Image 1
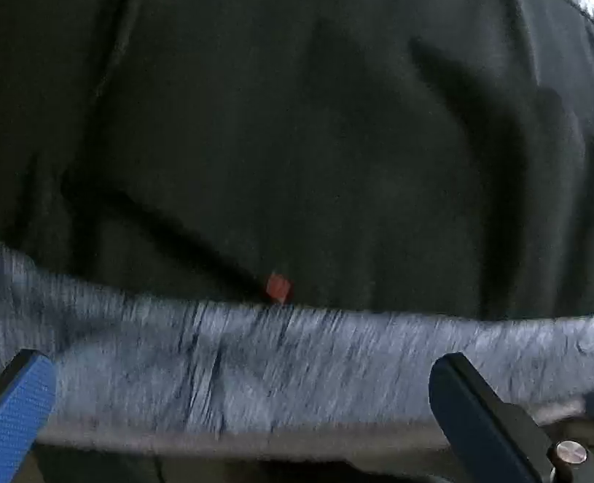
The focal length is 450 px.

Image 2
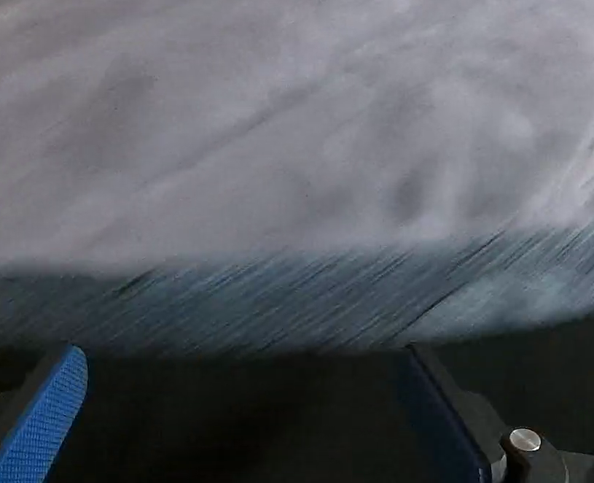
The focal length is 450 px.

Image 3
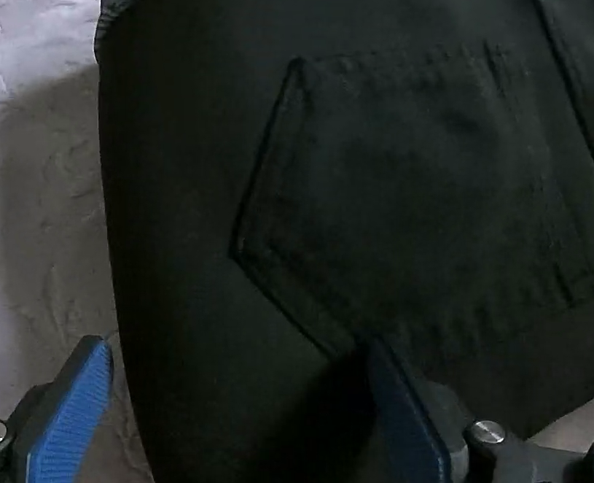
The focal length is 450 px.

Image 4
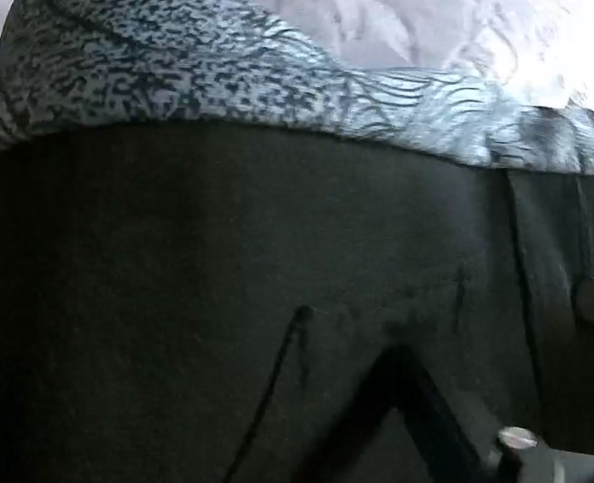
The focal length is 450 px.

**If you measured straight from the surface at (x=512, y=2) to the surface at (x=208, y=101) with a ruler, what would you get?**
9.7 inches

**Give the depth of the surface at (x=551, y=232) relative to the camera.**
7.1 inches

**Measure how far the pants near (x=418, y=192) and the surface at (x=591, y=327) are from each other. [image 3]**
3.2 inches

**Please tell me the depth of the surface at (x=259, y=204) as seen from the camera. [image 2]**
6.3 inches

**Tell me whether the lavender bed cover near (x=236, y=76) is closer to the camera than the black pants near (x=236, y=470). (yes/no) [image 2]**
no

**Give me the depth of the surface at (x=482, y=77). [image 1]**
8.0 inches

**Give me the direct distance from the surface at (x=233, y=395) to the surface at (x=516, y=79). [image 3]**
5.4 inches

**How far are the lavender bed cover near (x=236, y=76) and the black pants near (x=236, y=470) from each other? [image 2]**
5.8 inches

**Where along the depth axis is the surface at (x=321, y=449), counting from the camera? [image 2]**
5.5 inches

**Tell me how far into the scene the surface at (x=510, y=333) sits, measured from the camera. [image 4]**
6.2 inches

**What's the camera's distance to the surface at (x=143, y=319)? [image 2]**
5.7 inches

